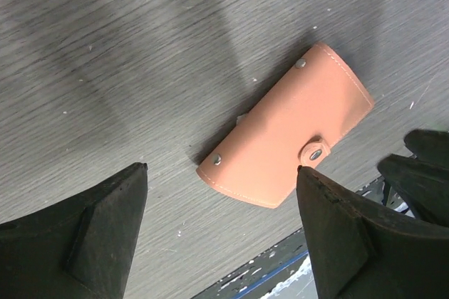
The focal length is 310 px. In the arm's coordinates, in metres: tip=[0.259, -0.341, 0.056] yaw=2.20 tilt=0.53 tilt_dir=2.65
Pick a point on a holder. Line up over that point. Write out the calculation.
Holder: at (287, 139)
Going straight down, the gripper lands at: (191, 126)
Offset right in the image ≈ 0.053 m
Offset up in the image ≈ -0.014 m
Image right, in the arm's axes = (cos(yaw), sin(yaw)) = (cos(2.20), sin(2.20)) = (-0.589, 0.808)
Image up, in the arm's axes = (-sin(yaw), cos(yaw)) = (-0.808, -0.589)
Move = offset right × image right + offset up × image up = 0.053 × (-0.589, 0.808) + (-0.014) × (-0.808, -0.589) = (-0.020, 0.051) m
Target = tip + move = (0.259, -0.341) + (-0.020, 0.051) = (0.239, -0.290) m
Distance to move = √((-0.020)² + 0.051²) = 0.055 m
Lined up already (within 0.02 m)? 0.055 ≥ 0.02, so no
